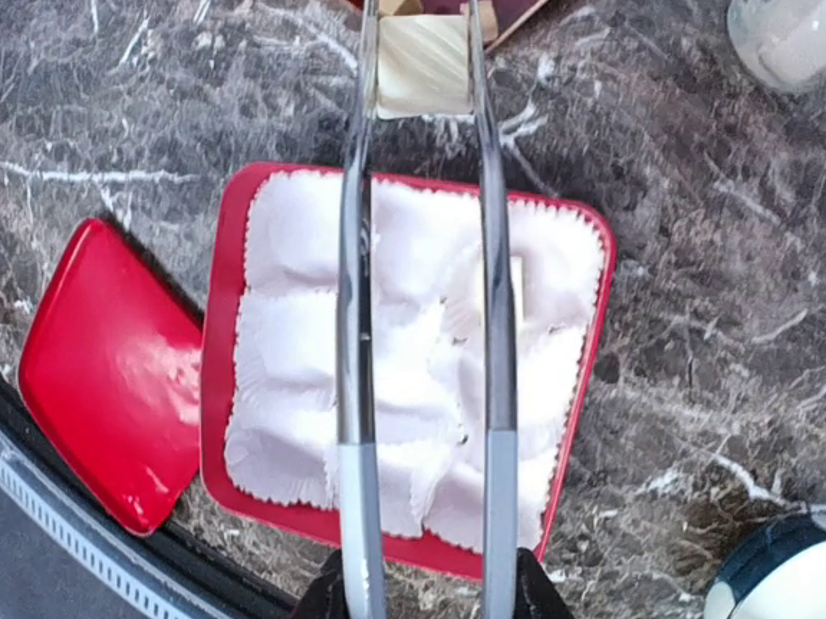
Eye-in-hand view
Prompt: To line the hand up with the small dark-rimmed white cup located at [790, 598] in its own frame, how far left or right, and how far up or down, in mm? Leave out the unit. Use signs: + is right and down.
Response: (194, 127)

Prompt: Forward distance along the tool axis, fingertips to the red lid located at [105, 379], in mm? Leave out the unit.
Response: 198

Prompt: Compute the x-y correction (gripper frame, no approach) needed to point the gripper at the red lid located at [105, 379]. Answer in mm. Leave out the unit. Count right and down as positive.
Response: (-241, 85)

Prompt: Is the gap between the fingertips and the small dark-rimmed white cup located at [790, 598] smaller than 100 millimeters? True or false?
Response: false

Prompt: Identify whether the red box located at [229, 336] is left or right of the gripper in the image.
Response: left

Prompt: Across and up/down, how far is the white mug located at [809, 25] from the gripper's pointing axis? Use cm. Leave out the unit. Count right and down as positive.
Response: (16.9, -14.4)

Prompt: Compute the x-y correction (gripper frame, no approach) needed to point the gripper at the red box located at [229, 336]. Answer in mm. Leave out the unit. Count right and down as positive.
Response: (-109, 29)

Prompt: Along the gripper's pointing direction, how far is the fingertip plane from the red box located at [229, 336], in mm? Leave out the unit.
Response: 161

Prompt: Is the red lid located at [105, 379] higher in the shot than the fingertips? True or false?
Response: true

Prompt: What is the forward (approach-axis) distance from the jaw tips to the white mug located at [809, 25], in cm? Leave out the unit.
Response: 12.7

